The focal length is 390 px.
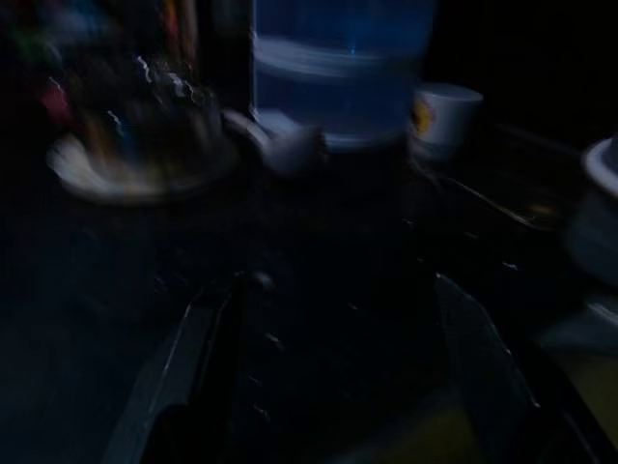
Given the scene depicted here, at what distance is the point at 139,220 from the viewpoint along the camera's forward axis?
336 millimetres

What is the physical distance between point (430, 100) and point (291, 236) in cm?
25.6

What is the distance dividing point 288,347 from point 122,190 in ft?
0.788

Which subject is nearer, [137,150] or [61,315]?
[61,315]

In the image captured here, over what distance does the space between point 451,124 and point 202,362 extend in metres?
0.463

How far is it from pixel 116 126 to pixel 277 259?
0.646ft

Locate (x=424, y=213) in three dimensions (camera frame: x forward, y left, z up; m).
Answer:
(0.377, -0.111, 0.013)

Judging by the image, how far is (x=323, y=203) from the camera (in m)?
0.380

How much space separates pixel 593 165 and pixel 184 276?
0.998 ft

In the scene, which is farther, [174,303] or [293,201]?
[293,201]

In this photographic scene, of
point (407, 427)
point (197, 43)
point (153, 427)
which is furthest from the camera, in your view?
point (197, 43)

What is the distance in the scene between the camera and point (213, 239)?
0.317 metres

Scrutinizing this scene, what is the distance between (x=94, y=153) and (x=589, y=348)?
0.442 meters

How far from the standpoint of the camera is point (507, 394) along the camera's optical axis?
0.238 ft

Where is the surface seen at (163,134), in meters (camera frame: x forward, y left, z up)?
(0.370, 0.138, 0.087)

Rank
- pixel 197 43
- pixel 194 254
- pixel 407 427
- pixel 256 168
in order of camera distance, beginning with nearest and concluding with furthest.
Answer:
pixel 407 427 → pixel 194 254 → pixel 256 168 → pixel 197 43

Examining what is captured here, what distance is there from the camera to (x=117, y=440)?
61 millimetres

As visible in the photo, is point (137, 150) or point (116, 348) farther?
point (137, 150)

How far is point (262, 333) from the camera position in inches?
9.20

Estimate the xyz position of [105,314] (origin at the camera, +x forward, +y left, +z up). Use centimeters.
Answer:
(23.9, 12.5, -5.4)

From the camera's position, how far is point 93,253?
29.2cm

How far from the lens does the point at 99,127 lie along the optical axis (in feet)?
1.164

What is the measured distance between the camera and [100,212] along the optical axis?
0.345m
